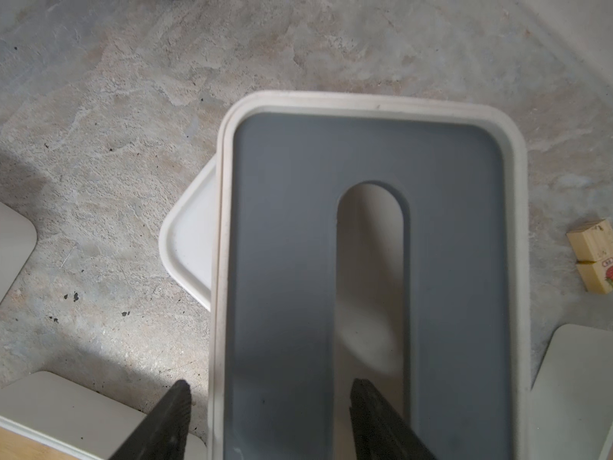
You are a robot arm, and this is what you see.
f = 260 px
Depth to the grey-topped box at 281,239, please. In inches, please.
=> approx. 4.1 in
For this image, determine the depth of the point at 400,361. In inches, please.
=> approx. 4.4 in
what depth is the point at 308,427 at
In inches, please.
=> approx. 3.9 in
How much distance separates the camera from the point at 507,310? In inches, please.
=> approx. 4.7 in
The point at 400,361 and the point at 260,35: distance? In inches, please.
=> approx. 11.8 in
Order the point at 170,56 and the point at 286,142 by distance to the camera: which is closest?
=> the point at 286,142
